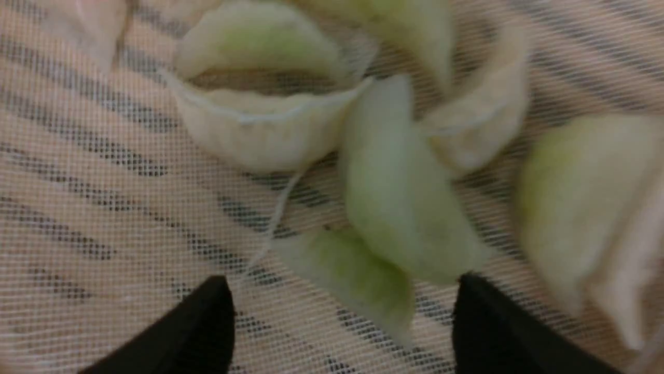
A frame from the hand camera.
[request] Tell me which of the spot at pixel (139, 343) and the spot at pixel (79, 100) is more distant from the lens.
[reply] spot at pixel (79, 100)
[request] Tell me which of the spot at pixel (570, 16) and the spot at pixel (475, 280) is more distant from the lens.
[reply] spot at pixel (570, 16)
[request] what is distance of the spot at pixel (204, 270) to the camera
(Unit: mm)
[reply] 150
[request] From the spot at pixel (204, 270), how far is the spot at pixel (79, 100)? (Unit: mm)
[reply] 68
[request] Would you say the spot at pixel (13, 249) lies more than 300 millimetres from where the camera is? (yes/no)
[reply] no
